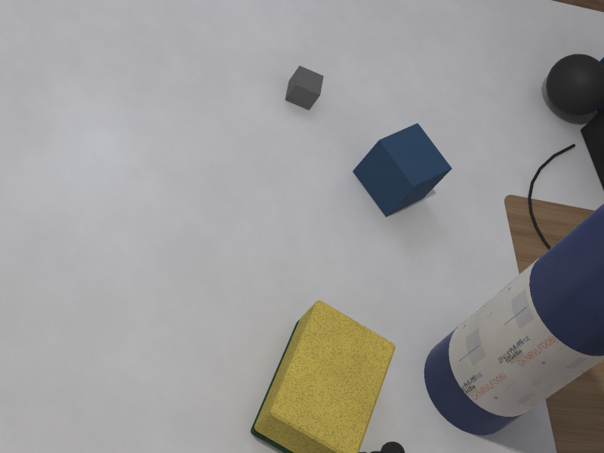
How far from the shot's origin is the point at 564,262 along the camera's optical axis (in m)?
0.86

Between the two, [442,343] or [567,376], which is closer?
[567,376]

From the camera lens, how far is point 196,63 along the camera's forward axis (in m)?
1.08

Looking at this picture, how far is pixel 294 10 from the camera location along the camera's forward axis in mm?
1166

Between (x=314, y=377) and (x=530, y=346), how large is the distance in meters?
0.16

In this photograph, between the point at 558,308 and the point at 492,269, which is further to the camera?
the point at 492,269

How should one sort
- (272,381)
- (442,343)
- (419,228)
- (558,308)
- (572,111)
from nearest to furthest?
(558,308)
(272,381)
(442,343)
(419,228)
(572,111)

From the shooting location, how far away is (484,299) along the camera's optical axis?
108.0 centimetres

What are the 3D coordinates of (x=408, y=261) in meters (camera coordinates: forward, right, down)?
(1.065, 0.093, 0.031)

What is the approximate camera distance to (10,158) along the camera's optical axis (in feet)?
3.09

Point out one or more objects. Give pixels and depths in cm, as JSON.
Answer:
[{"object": "block", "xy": [304, 87], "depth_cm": 108.4}]

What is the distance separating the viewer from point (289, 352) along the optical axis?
937 millimetres

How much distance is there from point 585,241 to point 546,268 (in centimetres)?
4.6

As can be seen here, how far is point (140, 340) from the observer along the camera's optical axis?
2.981ft

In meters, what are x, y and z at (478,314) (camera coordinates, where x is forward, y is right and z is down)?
(0.957, 0.139, 0.069)

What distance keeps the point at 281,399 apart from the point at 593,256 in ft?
0.81

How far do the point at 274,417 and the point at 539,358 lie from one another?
0.20 meters

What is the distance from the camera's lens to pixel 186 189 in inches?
39.35
